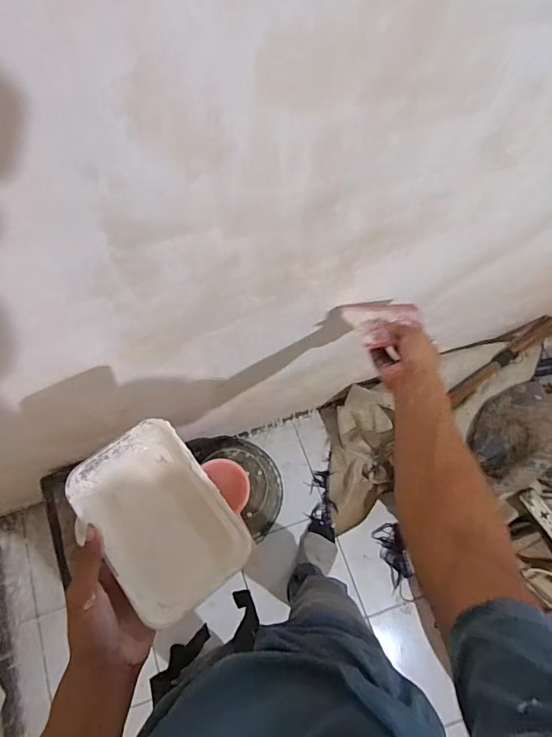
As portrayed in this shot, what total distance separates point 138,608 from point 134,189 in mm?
358

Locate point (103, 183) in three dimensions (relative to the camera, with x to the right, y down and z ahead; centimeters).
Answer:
(-13.5, -14.4, 34.2)

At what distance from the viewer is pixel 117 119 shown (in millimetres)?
296

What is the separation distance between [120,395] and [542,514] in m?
0.982

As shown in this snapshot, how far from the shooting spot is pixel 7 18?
22.3 cm

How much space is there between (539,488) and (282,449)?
67.8cm

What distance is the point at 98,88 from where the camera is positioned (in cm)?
27.2

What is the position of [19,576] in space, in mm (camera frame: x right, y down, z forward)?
(-725, 585, 1215)

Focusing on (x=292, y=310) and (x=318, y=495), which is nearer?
(x=292, y=310)

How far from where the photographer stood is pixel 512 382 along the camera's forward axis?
1176 millimetres

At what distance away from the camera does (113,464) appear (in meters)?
0.453

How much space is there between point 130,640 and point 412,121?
1.707 ft

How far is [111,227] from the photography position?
1.270 ft

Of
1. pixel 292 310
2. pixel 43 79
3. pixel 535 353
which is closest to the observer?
pixel 43 79

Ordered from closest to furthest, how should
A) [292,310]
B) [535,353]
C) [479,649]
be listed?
1. [479,649]
2. [292,310]
3. [535,353]

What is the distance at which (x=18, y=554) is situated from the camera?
1.228m

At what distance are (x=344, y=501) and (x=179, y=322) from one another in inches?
36.36

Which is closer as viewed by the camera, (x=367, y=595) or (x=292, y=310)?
(x=292, y=310)

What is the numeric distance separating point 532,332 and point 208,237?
1073 millimetres

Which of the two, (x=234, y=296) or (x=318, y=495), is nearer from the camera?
(x=234, y=296)

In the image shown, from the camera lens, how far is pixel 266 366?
34.86 inches

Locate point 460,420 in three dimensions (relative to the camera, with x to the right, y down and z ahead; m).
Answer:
(0.453, 0.129, 1.138)

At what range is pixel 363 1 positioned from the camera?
28.8 centimetres
